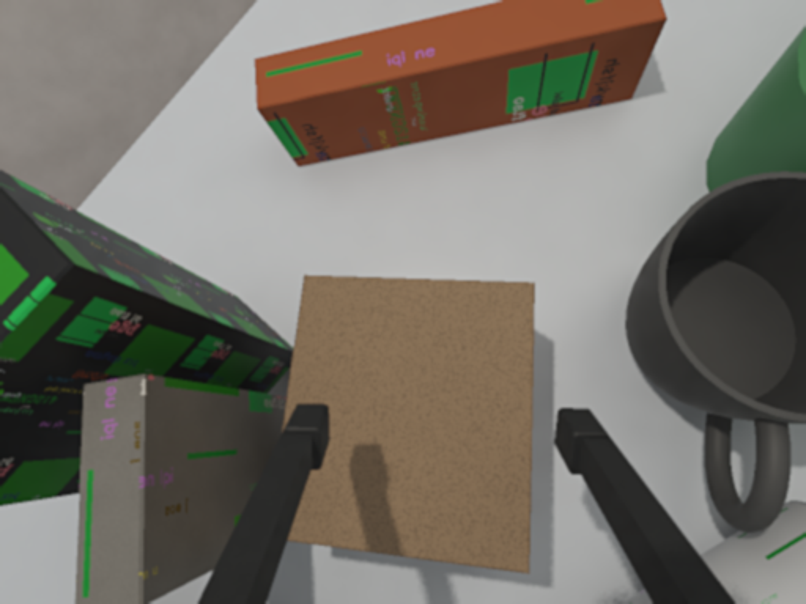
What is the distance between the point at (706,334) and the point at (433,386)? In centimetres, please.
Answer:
15
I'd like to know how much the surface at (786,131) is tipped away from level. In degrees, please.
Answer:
90
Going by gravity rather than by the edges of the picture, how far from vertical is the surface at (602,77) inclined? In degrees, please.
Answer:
0
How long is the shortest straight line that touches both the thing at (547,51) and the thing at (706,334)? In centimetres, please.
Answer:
9
